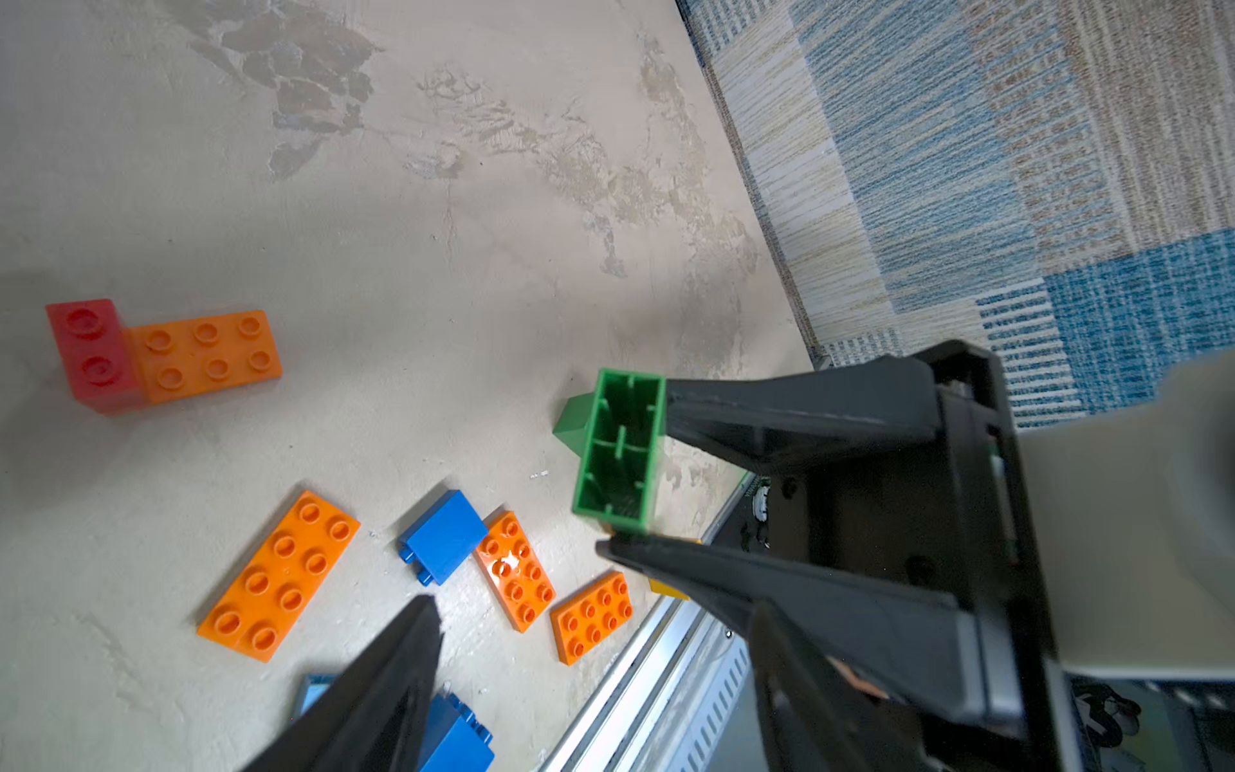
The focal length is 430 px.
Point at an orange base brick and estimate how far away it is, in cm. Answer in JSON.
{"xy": [508, 561], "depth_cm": 26.8}
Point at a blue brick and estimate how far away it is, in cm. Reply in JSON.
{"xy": [448, 532], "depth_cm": 24.1}
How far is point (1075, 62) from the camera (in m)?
0.414
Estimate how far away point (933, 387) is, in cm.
11.2
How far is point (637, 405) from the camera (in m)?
0.110
